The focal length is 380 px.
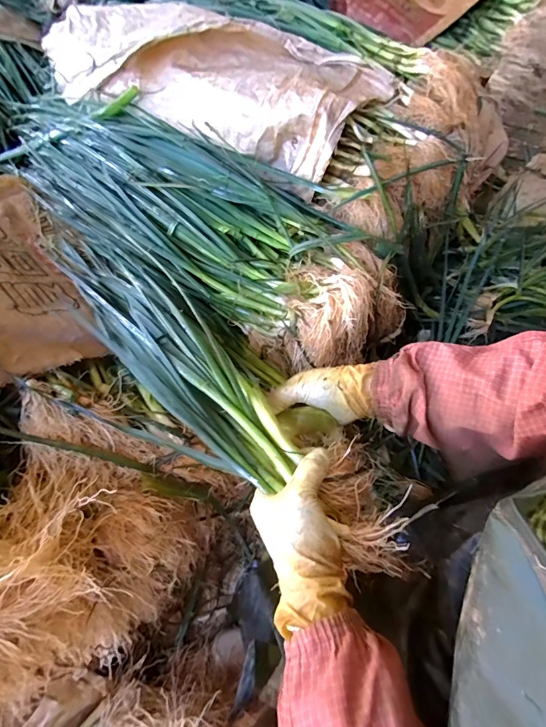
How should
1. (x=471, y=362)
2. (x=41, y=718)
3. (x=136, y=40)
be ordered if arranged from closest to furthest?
(x=471, y=362), (x=41, y=718), (x=136, y=40)

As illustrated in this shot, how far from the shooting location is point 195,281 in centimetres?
55.4

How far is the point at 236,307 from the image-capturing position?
0.543m

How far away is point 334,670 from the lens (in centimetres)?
23.6

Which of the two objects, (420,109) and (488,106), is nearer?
(420,109)

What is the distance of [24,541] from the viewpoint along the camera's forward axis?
0.319 metres

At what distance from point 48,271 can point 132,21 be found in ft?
1.247

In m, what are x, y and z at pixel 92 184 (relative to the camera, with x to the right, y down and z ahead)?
(-0.307, -0.305, 0.638)

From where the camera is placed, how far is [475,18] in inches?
48.82

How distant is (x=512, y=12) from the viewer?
1.214 metres

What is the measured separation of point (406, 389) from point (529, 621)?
22.0 centimetres

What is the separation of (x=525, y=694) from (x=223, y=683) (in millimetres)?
491

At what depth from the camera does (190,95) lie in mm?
565

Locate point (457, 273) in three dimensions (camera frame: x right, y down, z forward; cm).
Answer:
(37.9, -18.6, 77.0)

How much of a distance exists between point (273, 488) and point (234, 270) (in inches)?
12.88

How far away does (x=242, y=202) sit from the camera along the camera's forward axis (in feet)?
1.829

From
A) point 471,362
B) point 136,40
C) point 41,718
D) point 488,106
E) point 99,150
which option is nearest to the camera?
point 471,362

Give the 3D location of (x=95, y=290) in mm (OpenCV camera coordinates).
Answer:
(-265, -110, 562)

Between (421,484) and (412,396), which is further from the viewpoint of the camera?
(421,484)

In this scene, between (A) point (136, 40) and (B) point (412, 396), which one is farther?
(A) point (136, 40)

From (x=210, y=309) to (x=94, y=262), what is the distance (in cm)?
22.0

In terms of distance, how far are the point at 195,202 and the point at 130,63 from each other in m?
0.249

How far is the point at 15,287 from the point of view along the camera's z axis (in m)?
0.515
